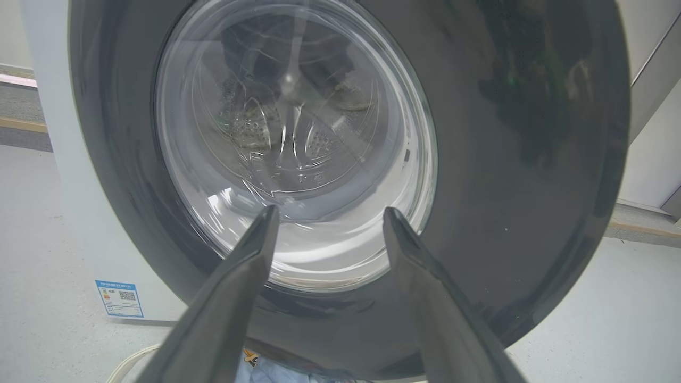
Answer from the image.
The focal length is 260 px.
Operator: Please identify which of the spot at [583, 365] and the spot at [96, 201] is nearest the camera. Reply in plain English.
Robot: It's the spot at [96, 201].
Operator: How far apart, point to point, are the spot at [96, 201] and the spot at [54, 272], in cm? Reply in plain English.
Robot: I'd say 44.8 cm.
Operator: Order the spot at [122, 285] and the spot at [54, 272] by distance to the camera: which is closest? Reply in plain English.
Robot: Closer: the spot at [122, 285]
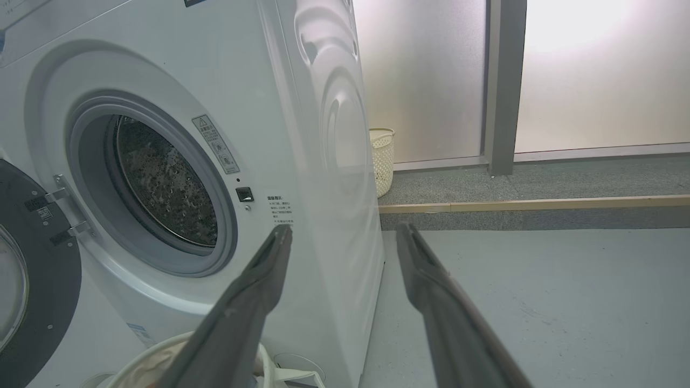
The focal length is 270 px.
Operator: Please identify which of the spot at [121, 17] and the spot at [388, 304] is nearest the camera. Reply in plain English.
Robot: It's the spot at [121, 17].
Operator: How far apart, point to point, are the spot at [187, 133] and the spot at [121, 17], in cm? Reply in plain English.
Robot: I'd say 15.0 cm.
Operator: Order the spot at [187, 133] and the spot at [502, 134] by distance to the camera: which is closest? Reply in plain English.
Robot: Closer: the spot at [187, 133]
